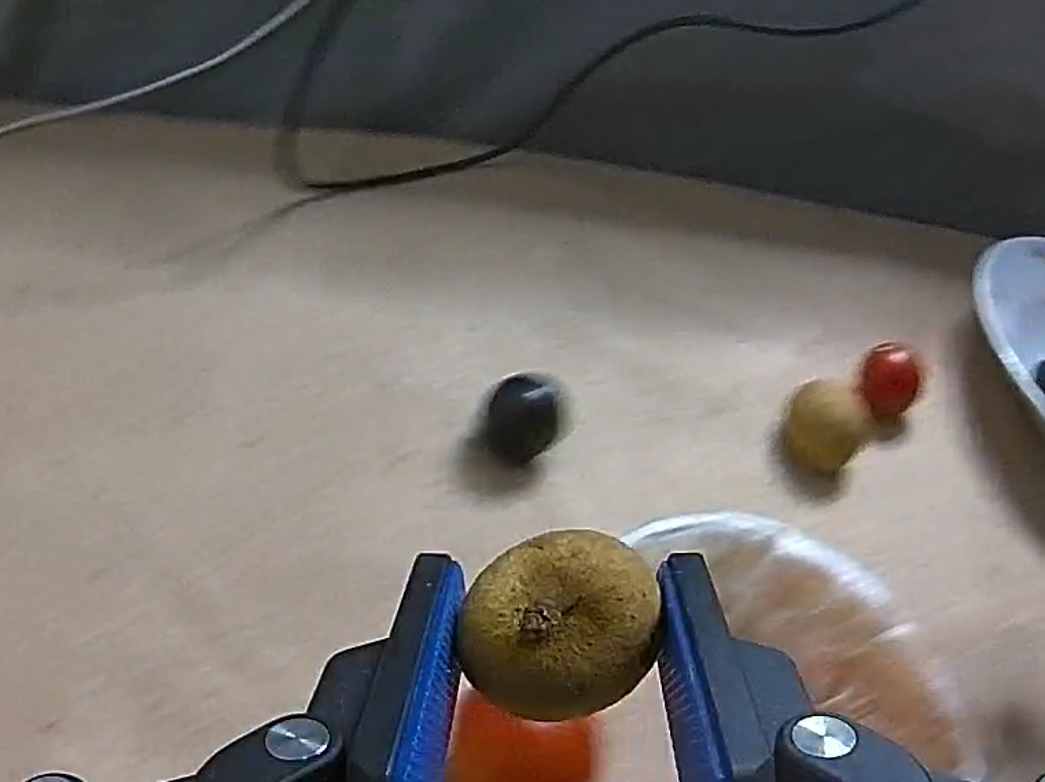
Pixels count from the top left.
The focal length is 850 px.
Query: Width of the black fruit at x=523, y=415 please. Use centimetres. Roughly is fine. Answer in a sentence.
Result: The estimated width of the black fruit at x=523, y=415 is 3 cm.
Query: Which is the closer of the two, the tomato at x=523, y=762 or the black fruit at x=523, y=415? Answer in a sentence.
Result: Comparing the tomato at x=523, y=762 with the black fruit at x=523, y=415, the nearer to the camera is the tomato.
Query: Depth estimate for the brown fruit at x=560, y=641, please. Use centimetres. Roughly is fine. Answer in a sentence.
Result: The brown fruit at x=560, y=641 has a depth from the camera of 10 cm.
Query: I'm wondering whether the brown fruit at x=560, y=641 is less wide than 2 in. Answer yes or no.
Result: yes
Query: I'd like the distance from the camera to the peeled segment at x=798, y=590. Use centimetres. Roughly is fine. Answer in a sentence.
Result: In camera coordinates, the peeled segment at x=798, y=590 has a depth of 19 cm.
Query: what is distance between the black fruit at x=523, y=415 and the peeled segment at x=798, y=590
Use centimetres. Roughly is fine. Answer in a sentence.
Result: From the black fruit at x=523, y=415 to the peeled segment at x=798, y=590 it is 8 cm.
